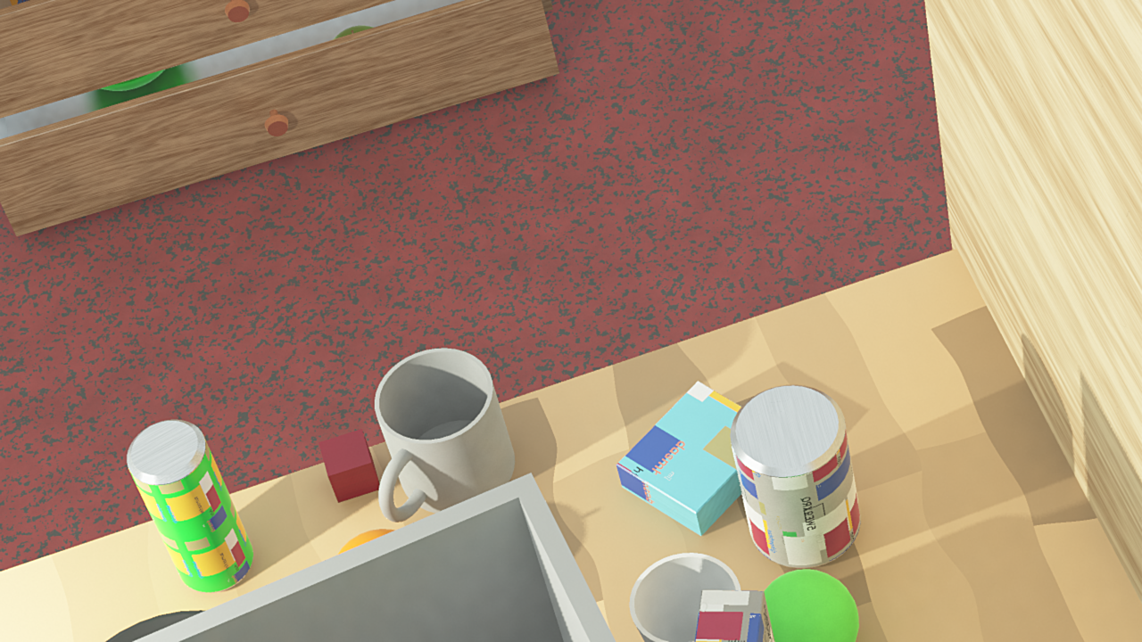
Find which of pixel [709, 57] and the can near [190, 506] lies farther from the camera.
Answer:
That's pixel [709, 57].
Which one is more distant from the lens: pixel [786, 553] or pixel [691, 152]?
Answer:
That would be pixel [691, 152].
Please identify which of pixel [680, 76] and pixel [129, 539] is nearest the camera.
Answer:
Pixel [129, 539], by the look of it.
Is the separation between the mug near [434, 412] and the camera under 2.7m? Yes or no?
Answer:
yes
